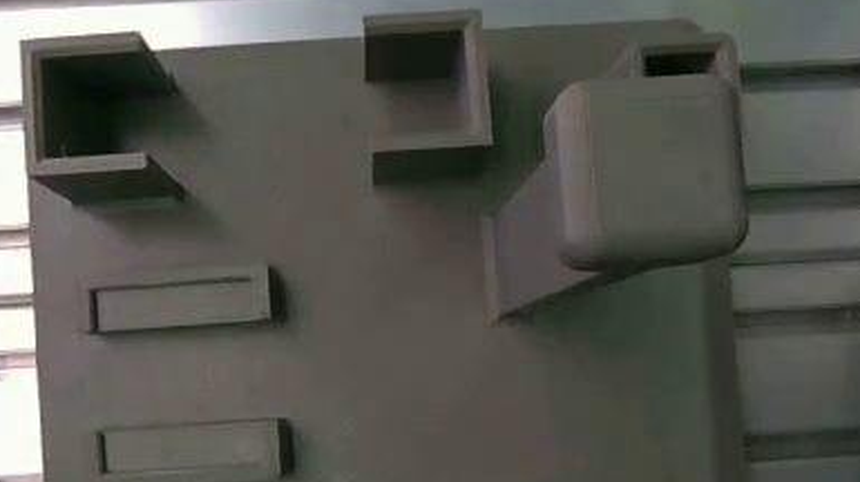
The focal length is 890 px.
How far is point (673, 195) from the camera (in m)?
0.14
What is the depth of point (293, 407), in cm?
27.4
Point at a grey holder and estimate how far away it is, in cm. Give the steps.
Pixel: (635, 184)
Edges: (584, 82), (637, 271)
Span in pixels = sqrt((637 - 584)^2 + (271 - 82)^2) = 196 px
True span: about 3.1 cm
Depth = focal length * true span / span in pixels = 890 * 3.1 / 196 = 14.1 cm
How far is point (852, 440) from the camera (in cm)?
28.4
